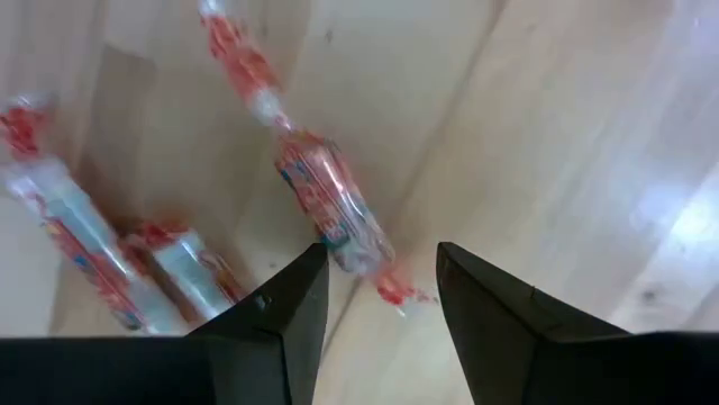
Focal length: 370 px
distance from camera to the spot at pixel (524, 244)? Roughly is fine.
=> The spot at pixel (524, 244) sits about 0.12 m away.
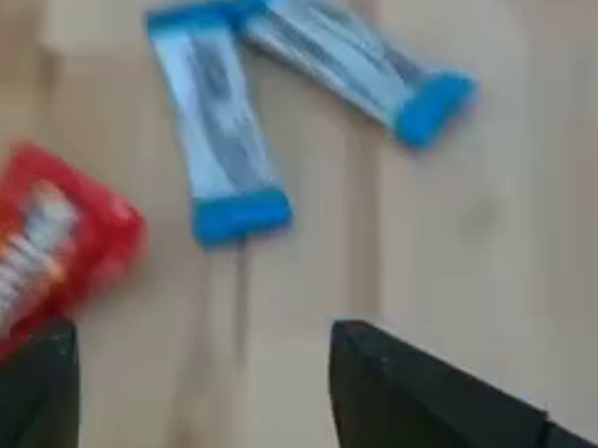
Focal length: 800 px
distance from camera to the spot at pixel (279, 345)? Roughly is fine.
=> The spot at pixel (279, 345) sits about 0.26 m away.
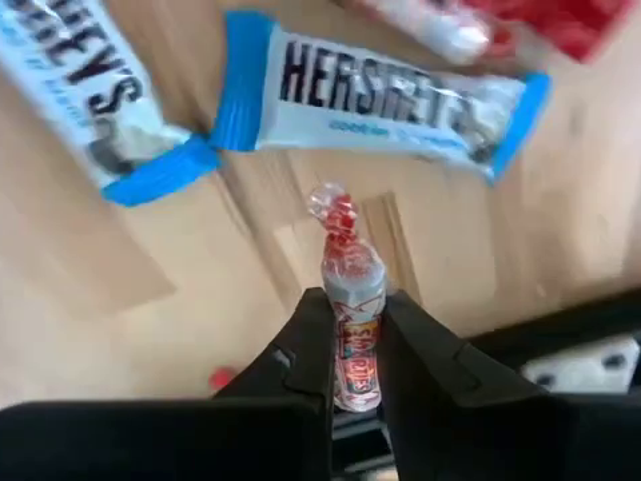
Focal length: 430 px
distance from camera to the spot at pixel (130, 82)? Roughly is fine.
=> The spot at pixel (130, 82) sits about 0.11 m away.
